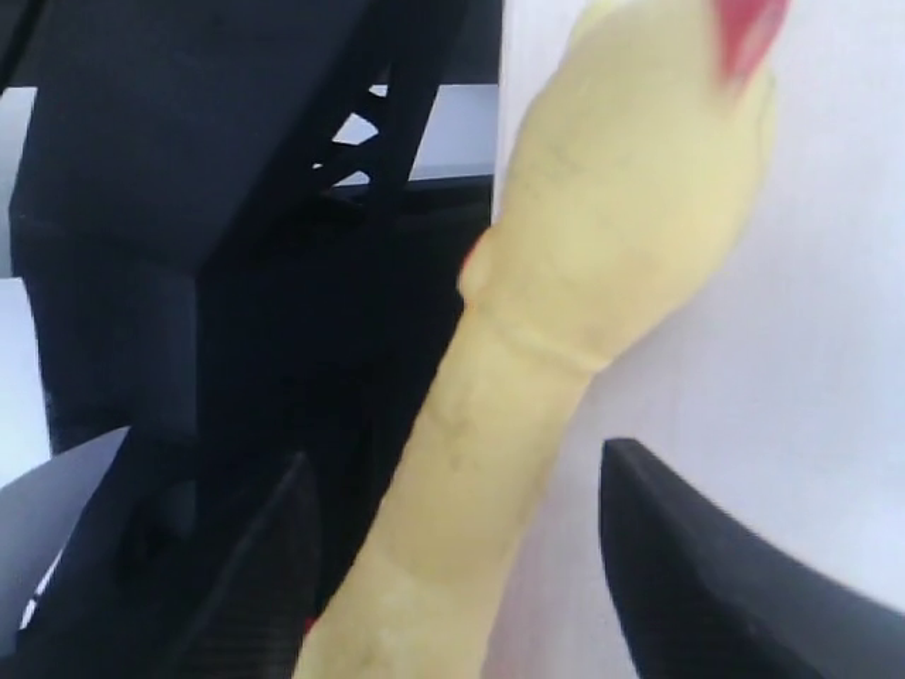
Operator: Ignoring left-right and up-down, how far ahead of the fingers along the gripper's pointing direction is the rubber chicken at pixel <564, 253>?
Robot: 5 mm ahead.
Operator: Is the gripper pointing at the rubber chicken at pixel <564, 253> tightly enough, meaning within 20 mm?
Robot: no
